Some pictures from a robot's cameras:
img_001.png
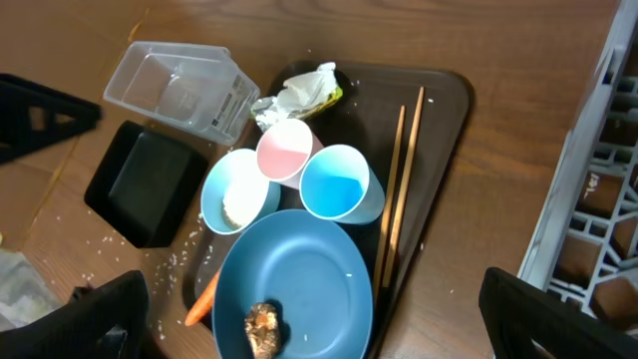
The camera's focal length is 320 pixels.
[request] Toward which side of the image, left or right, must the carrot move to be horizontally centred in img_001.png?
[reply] right
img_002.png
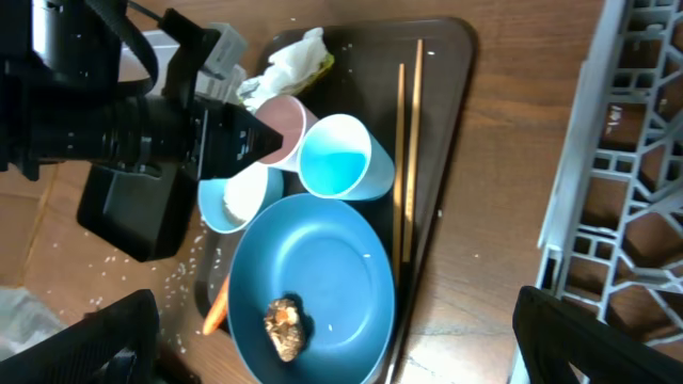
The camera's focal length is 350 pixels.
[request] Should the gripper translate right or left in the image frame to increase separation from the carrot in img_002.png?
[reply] right
